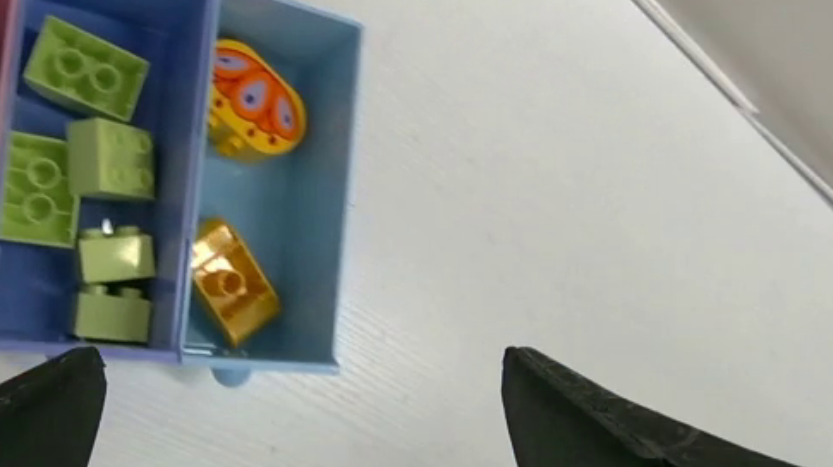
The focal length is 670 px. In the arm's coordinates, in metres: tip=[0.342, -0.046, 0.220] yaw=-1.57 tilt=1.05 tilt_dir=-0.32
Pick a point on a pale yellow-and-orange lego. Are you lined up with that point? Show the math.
Pale yellow-and-orange lego: at (256, 112)
Spot straight below the gripper: (150, 353)
Gap right in the image ≈ 0.059 m
Gap up in the image ≈ 0.117 m
Image right, in the arm's axes = (cos(yaw), sin(yaw)) = (cos(-1.57), sin(-1.57)) = (0.001, -1.000)
Image up, in the arm's axes = (-sin(yaw), cos(yaw)) = (1.000, 0.001)
Move = gap right * image right + gap up * image up = 0.059 * (0.001, -1.000) + 0.117 * (1.000, 0.001) = (0.117, -0.059) m
New position = tip + move = (0.342, -0.046) + (0.117, -0.059) = (0.459, -0.105) m
Length of the move = sqrt(0.117^2 + (-0.059)^2) = 0.131 m
Lined up (within 0.02 m)? 0.131 >= 0.02, so no
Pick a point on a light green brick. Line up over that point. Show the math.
Light green brick: at (110, 155)
Spot straight below the gripper: (150, 353)
Gap right in the image ≈ -0.012 m
Gap up in the image ≈ 0.086 m
Image right, in the arm's axes = (cos(yaw), sin(yaw)) = (cos(-1.57), sin(-1.57)) = (0.001, -1.000)
Image up, in the arm's axes = (-sin(yaw), cos(yaw)) = (1.000, 0.001)
Move = gap right * image right + gap up * image up = -0.012 * (0.001, -1.000) + 0.086 * (1.000, 0.001) = (0.086, 0.012) m
New position = tip + move = (0.342, -0.046) + (0.086, 0.012) = (0.428, -0.034) m
Length of the move = sqrt(0.086^2 + 0.012^2) = 0.087 m
Lined up before the move (within 0.02 m)? 0.087 >= 0.02, so no
